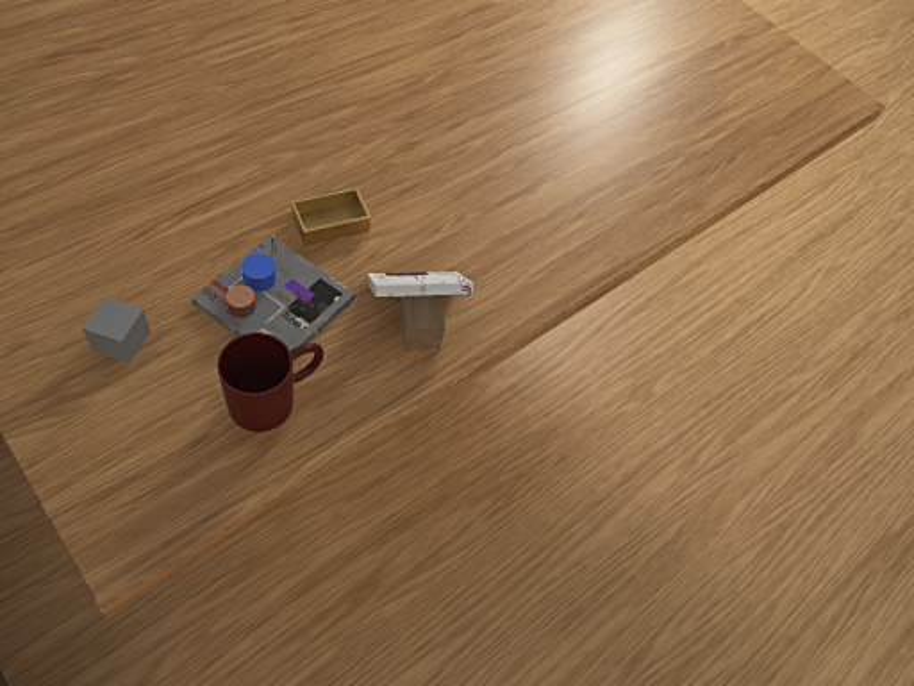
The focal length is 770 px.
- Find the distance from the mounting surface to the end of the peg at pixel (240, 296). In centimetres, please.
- 2.0cm
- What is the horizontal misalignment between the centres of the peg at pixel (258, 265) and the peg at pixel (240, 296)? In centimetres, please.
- 4.3cm
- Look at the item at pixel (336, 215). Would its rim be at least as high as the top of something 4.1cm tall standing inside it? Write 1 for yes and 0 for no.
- 0
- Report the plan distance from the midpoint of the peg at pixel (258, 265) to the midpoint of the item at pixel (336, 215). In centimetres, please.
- 12.5cm
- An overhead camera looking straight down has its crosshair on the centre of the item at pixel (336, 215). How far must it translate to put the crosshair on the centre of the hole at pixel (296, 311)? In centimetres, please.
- 14.6cm
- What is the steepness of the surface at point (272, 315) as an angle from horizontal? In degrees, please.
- 0 degrees
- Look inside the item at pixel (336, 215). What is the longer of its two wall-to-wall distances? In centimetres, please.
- 7.7cm
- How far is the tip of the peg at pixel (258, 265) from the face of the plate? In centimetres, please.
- 2.3cm
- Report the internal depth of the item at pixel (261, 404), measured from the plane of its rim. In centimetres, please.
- 7.9cm
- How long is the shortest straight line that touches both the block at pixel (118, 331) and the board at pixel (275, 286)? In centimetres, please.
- 5.5cm
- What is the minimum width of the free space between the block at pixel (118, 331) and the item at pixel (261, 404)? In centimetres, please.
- 10.9cm
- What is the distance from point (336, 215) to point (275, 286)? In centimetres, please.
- 13.6cm
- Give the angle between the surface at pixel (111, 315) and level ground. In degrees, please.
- 0 degrees
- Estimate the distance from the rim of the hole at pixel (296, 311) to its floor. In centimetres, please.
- 0.4cm
